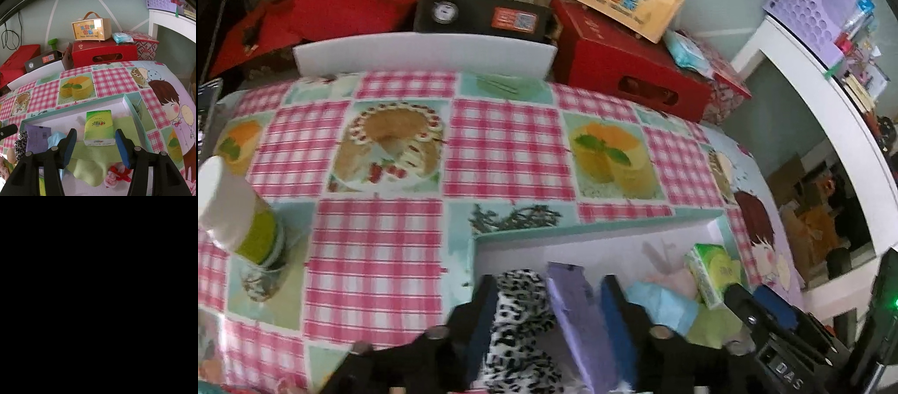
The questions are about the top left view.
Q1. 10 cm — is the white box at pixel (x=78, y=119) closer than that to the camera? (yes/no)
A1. No.

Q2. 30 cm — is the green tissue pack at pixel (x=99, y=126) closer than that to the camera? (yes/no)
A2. Yes.

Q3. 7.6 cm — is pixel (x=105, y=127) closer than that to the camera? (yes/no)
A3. No.

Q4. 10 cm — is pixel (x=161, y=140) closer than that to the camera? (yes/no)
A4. No.

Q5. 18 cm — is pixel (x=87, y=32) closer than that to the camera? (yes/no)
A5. No.

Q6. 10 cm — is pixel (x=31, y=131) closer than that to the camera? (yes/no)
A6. No.

